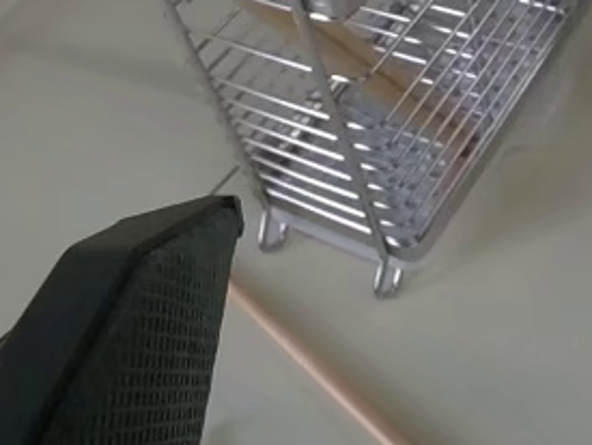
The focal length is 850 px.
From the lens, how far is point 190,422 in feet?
0.293

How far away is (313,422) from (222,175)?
125 millimetres

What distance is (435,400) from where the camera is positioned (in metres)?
0.284

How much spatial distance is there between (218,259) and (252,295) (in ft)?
0.779

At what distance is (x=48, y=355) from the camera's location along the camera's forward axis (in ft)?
0.225

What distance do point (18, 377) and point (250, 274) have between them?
27.3 centimetres

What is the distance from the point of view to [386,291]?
31.7cm

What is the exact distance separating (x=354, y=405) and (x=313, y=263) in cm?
6.6

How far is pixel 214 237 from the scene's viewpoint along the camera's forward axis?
9.6 cm

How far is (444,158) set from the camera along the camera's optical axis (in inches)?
12.83

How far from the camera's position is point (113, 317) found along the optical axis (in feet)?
0.236

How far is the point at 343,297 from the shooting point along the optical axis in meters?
0.322

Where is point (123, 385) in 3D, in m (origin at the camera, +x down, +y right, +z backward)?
(0.013, -0.014, -0.074)

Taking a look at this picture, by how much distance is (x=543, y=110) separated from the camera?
13.61 inches

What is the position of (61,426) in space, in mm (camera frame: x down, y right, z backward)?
(14, -16, -65)

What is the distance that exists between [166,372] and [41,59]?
41.0 centimetres

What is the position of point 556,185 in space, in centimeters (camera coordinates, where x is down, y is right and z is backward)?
(-1.4, 10.1, -32.2)
